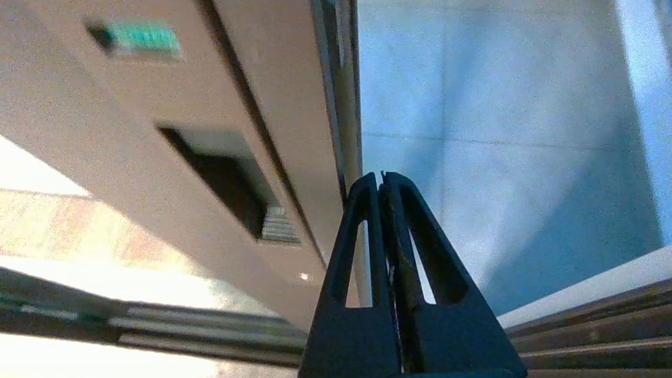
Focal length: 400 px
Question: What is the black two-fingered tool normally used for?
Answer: It is used for gripping and holding objects.

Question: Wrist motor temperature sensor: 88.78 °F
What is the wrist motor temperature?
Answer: The wrist motor temperature is 88.78 °F.

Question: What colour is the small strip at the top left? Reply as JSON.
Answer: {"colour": "green"}

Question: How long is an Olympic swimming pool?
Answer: 50 metres

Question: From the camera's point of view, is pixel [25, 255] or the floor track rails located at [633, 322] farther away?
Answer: Pixel [25, 255]

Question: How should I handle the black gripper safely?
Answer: Keep fingers clear of its jaws.

